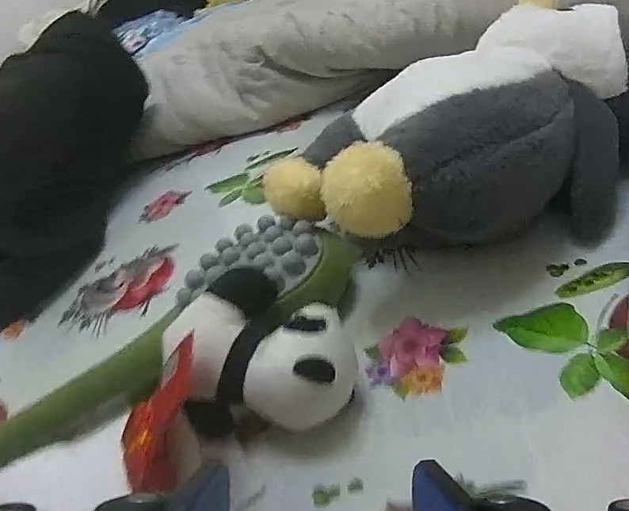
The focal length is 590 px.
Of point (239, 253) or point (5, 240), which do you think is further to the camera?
point (5, 240)

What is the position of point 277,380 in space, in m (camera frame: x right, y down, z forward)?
(-0.017, 0.058, 0.270)

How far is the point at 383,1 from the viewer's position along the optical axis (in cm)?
58.4

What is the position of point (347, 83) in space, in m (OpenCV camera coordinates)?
(0.035, -0.188, 0.620)

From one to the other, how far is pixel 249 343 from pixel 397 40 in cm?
39.4

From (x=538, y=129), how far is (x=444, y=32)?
294 millimetres

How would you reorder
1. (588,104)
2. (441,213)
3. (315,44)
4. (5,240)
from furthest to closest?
(315,44) → (5,240) → (588,104) → (441,213)

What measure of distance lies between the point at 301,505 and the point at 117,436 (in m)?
0.14

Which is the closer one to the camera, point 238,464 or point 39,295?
point 238,464

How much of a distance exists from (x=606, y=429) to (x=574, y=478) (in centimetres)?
3.1

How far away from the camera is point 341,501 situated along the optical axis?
26.0cm

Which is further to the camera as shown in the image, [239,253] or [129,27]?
[129,27]

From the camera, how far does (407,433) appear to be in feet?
0.91

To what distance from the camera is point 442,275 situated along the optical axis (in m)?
0.36

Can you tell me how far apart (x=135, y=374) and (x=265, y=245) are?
0.393 feet

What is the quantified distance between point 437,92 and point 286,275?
0.14 metres

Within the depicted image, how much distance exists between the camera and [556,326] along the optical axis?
0.30 m

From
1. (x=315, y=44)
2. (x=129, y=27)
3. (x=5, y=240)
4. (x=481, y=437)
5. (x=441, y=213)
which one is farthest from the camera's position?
(x=129, y=27)

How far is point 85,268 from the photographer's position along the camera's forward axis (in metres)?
0.55

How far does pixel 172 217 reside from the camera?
55.7 centimetres

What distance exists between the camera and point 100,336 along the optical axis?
0.45 meters

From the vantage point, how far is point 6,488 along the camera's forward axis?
0.32 m

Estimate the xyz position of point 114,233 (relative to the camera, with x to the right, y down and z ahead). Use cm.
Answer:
(-20.5, -2.6, 58.2)
